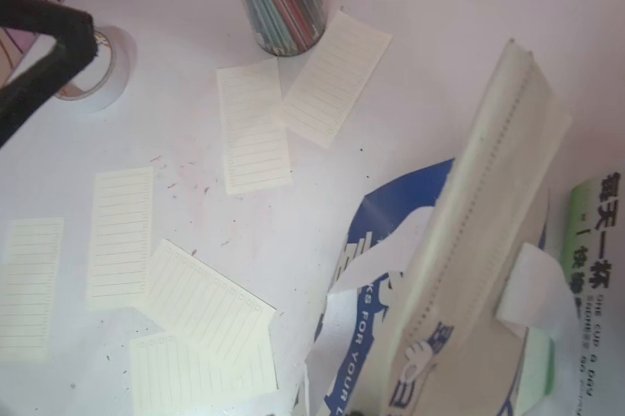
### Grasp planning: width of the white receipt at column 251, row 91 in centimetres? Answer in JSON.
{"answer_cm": 6.4}

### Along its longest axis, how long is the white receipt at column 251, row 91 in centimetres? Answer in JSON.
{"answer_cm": 13.9}

